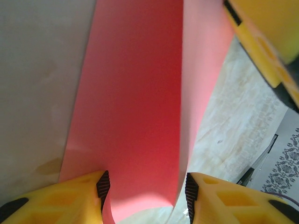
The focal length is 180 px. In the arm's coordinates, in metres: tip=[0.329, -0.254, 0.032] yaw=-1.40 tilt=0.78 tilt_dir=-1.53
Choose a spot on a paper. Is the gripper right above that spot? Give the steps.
Paper: pixel (141, 103)
Where the gripper would land: (131, 166)
Offset right in the image ≈ 0.006 m
Offset up in the image ≈ 0.037 m
Image right, in the arm's axes = (cos(yaw), sin(yaw)) = (cos(-1.40), sin(-1.40)) = (0.170, -0.985)
Image up, in the arm's axes = (-sin(yaw), cos(yaw)) = (0.985, 0.170)
Move = offset right × image right + offset up × image up = 0.006 × (0.170, -0.985) + 0.037 × (0.985, 0.170) = (0.037, 0.000) m
Target = tip + move = (0.329, -0.254) + (0.037, 0.000) = (0.366, -0.254) m
Length of the move = √(0.037² + 0.000²) = 0.037 m
Lined up (within 0.02 m)? 0.037 ≥ 0.02, so no
